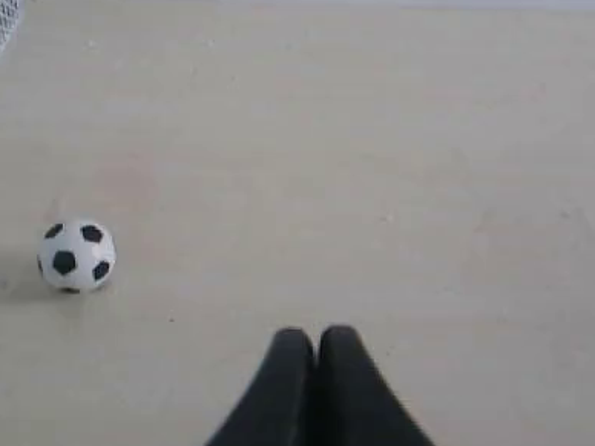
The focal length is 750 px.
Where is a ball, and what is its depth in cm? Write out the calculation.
Pixel: (77, 256)
Endpoints: (39, 255), (115, 255)
Apparent size = 115 - 39 = 76 px
True size ≈ 3.4 cm
Distance from the camera = focal length * true size / apparent size = 750 * 3.4 / 76 = 33.6 cm
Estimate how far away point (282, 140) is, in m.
0.49
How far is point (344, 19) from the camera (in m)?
0.65
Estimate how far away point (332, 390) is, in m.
0.10
